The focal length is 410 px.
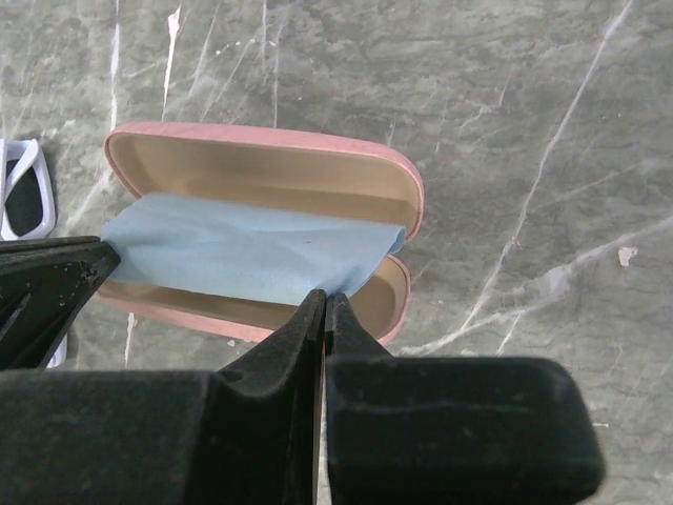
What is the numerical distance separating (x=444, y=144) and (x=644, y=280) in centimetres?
11.3

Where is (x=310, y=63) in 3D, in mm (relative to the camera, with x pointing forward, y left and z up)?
(225, 18, 101)

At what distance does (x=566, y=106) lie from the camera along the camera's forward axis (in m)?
0.196

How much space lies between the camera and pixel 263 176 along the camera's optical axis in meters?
0.202

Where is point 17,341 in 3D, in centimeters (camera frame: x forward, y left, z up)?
(15.7, 12.5, -3.5)

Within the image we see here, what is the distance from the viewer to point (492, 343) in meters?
0.206

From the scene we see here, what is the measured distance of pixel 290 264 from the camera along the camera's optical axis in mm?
159

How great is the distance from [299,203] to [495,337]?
0.118 meters

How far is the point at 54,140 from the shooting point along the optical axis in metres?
0.266

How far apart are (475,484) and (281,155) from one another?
0.168 meters

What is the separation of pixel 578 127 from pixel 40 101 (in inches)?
12.64

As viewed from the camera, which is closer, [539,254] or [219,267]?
[219,267]

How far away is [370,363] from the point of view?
3.8 centimetres

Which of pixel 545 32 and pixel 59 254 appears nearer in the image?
pixel 59 254

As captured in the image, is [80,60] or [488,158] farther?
[80,60]

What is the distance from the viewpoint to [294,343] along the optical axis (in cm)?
9.2

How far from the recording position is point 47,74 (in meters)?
0.266

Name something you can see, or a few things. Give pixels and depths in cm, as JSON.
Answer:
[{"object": "case", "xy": [264, 168], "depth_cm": 19.8}]
